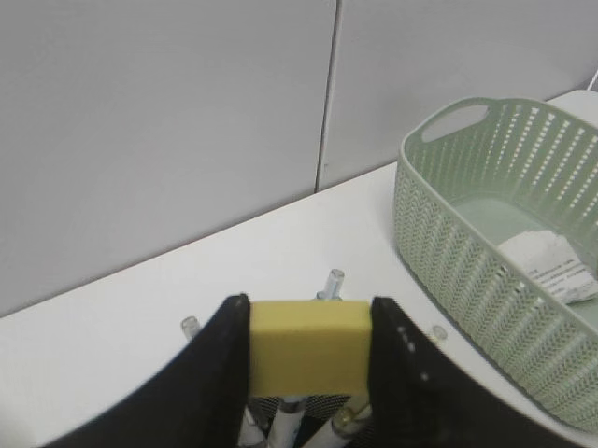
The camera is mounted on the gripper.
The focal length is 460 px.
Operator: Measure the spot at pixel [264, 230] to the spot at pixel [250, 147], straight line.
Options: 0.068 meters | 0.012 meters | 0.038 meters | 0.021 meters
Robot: 0.068 meters
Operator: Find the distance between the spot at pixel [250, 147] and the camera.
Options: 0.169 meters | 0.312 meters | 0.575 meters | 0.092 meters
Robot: 0.312 meters
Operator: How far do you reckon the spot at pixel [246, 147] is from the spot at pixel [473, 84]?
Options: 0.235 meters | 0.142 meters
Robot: 0.235 meters
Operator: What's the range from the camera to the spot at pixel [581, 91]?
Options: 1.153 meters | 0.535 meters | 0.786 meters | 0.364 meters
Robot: 0.535 meters
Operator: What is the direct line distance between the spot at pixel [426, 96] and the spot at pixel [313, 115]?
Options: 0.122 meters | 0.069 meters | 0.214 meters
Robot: 0.122 meters
